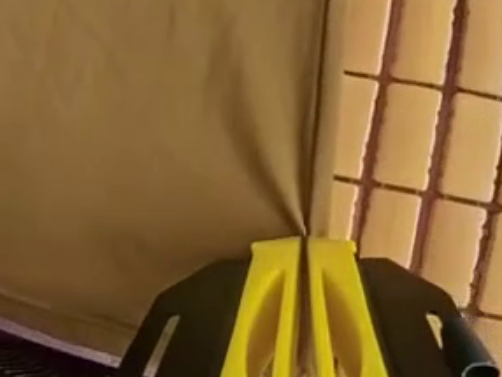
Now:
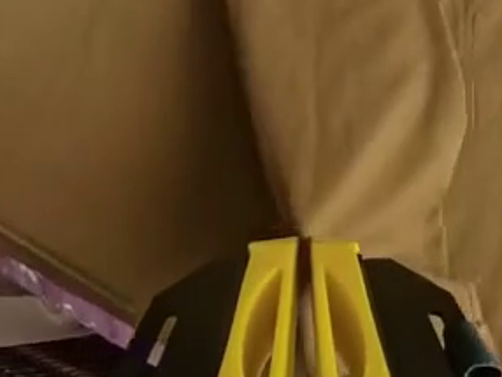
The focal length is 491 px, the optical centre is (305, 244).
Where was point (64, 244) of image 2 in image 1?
out of view
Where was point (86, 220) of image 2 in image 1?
out of view
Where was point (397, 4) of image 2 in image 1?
out of view
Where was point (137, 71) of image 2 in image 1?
out of view
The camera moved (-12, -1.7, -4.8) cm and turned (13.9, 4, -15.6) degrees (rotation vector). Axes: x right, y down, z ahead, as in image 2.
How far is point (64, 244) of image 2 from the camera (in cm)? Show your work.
Match in image 1: out of view, so can't triangulate
Estimated depth ~ 25.6 cm
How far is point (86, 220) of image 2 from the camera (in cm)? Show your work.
Match in image 1: out of view, so can't triangulate
Estimated depth ~ 25.8 cm
